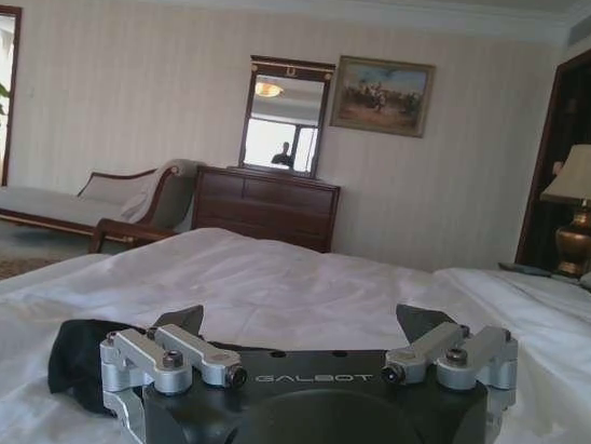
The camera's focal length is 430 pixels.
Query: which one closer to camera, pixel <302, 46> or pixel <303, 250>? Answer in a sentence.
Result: Of pixel <303, 250> and pixel <302, 46>, the one nearer the lens is pixel <303, 250>.
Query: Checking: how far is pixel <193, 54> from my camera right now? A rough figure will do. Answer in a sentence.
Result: Seen from the camera, pixel <193, 54> lies at a depth of 3.6 metres.
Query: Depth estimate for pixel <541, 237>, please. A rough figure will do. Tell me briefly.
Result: The z-distance from the camera to pixel <541, 237> is 3.3 metres.
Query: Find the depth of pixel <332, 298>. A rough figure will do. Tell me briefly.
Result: The depth at pixel <332, 298> is 1.1 metres.
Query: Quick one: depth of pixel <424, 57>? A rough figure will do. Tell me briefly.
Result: The z-distance from the camera to pixel <424, 57> is 3.5 metres.
